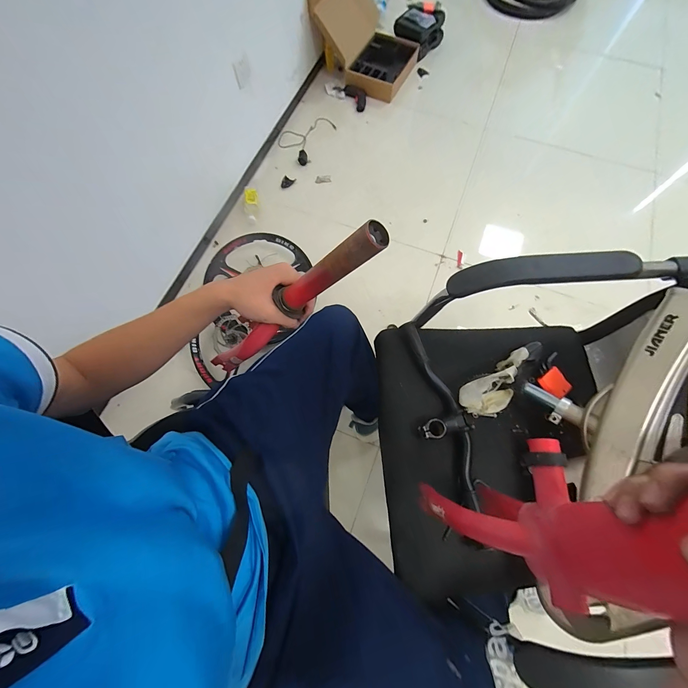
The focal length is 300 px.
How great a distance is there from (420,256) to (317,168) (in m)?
0.659

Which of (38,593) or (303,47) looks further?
(303,47)

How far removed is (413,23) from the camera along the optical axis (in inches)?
63.82

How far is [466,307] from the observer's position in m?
1.189

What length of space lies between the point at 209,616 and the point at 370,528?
717 millimetres

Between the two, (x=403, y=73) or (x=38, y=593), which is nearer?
(x=38, y=593)

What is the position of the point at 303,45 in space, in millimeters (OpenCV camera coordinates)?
(-190, -1412, 1422)

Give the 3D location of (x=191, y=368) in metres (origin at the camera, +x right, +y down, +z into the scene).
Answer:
(-0.552, 0.089, 1.086)

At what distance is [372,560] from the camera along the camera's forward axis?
0.525 metres

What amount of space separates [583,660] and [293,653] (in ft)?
1.179

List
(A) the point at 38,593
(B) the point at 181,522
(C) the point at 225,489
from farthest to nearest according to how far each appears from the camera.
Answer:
(C) the point at 225,489 → (B) the point at 181,522 → (A) the point at 38,593

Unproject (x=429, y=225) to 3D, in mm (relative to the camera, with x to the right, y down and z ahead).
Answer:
(369, -511, 1291)

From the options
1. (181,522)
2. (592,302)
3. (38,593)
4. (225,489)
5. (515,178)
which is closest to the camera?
(38,593)

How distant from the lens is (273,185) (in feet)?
4.498

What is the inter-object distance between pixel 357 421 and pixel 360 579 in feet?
1.414

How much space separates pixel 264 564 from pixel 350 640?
17.7 centimetres

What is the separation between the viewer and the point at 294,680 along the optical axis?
0.421 meters

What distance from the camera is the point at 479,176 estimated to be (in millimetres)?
1372

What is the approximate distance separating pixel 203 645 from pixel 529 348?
2.129 ft

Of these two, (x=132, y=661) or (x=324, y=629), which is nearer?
(x=132, y=661)

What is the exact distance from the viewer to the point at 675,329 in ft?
1.436

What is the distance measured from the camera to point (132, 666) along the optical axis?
0.212 metres

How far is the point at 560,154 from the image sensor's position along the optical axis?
4.383 ft
